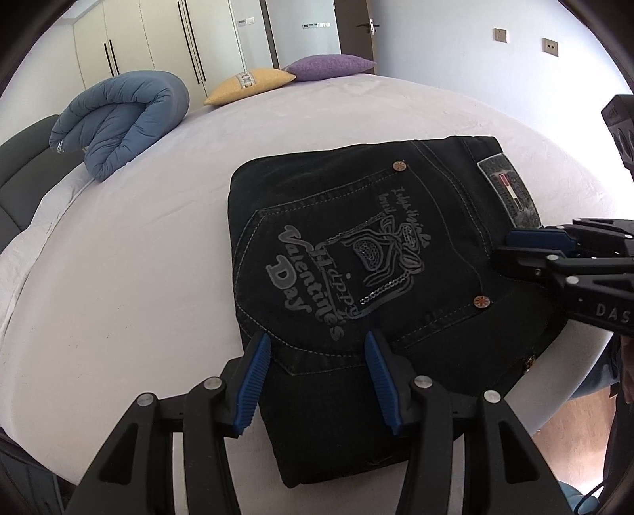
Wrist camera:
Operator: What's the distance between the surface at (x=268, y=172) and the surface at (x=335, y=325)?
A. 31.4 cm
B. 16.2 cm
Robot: B
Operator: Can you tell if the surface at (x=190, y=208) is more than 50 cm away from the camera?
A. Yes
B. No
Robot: B
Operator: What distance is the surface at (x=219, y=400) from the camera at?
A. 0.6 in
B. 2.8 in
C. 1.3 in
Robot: B
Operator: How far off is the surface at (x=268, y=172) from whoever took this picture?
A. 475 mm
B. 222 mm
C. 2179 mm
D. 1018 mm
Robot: B
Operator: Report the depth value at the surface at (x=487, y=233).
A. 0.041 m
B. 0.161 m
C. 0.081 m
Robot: B
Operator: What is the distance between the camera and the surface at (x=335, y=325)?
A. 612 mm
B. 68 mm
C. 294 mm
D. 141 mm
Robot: D
